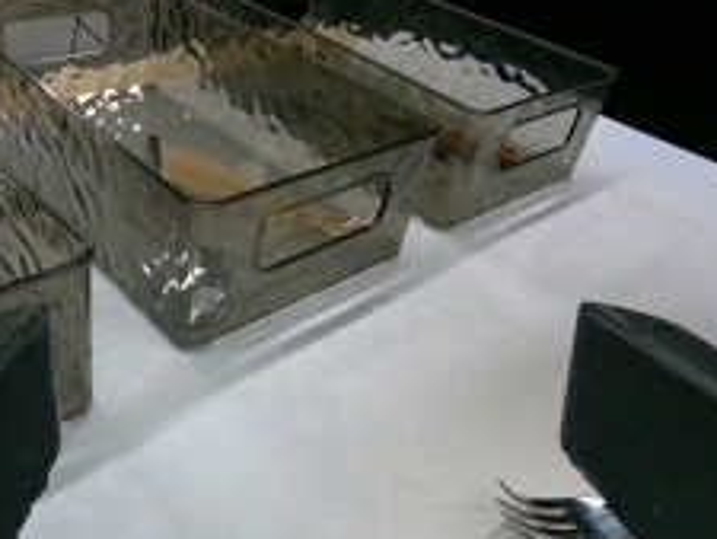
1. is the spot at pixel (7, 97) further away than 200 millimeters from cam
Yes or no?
Yes.
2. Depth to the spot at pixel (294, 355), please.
Around 31.3 centimeters.
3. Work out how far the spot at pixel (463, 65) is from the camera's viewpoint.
Around 55.4 centimeters.
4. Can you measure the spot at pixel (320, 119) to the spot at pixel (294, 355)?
Around 15.9 centimeters.
